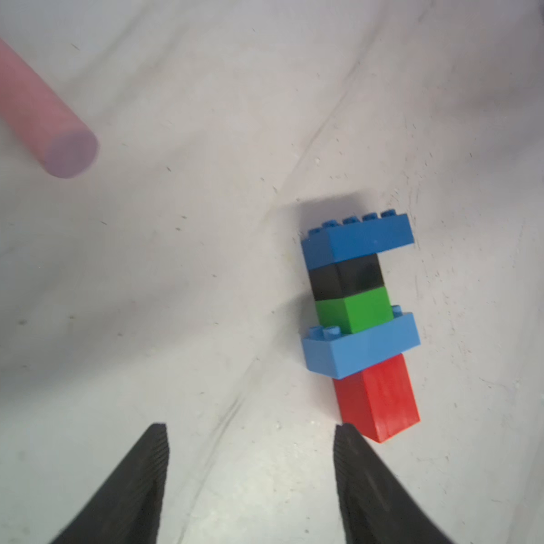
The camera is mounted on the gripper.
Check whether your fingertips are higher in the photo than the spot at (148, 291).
no

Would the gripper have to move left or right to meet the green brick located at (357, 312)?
right

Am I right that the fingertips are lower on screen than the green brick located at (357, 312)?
yes

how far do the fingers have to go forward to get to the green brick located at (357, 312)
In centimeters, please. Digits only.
9.0

